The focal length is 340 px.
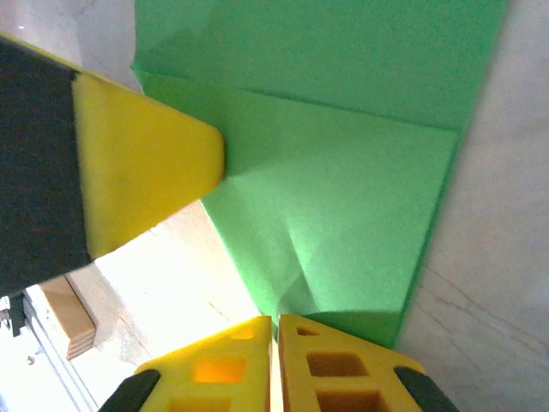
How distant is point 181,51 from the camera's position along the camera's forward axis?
0.306 feet

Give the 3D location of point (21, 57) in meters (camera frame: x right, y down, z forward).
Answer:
(-0.039, -0.024, 0.052)

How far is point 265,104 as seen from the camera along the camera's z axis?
7.9 cm

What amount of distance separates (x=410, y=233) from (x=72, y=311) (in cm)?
19.9

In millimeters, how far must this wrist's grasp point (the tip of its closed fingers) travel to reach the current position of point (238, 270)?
21

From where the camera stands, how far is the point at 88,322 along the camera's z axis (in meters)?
0.193

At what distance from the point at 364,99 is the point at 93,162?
0.052 meters

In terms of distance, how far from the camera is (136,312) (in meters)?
0.153

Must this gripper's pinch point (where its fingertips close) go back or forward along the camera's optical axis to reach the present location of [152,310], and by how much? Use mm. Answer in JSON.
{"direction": "forward", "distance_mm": 50}

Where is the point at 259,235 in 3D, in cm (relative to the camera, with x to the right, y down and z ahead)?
(-0.3, 0.8, 9.0)

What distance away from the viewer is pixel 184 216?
112mm

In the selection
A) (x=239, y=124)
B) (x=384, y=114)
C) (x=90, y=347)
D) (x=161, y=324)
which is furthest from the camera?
(x=90, y=347)

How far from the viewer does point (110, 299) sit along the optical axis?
0.555 ft

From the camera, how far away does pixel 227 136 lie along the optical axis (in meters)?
0.089

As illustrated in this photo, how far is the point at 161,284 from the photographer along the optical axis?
0.432 ft

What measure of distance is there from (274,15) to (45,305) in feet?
0.685

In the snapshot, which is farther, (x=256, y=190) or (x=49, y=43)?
(x=49, y=43)

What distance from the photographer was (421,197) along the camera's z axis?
0.062 m

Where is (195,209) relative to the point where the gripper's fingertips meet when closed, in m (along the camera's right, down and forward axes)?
(-0.025, -0.034, 0.014)

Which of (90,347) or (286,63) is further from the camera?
(90,347)

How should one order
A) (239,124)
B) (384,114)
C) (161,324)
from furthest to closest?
(161,324) > (239,124) > (384,114)

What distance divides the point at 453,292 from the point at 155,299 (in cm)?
11.3

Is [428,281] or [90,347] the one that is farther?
[90,347]

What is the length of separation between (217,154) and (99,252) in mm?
37

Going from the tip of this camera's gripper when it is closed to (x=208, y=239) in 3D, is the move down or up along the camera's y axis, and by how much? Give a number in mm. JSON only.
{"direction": "up", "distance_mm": 25}

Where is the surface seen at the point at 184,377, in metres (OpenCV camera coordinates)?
(-0.016, 0.032, 0.062)

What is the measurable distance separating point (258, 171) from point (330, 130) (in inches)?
0.89
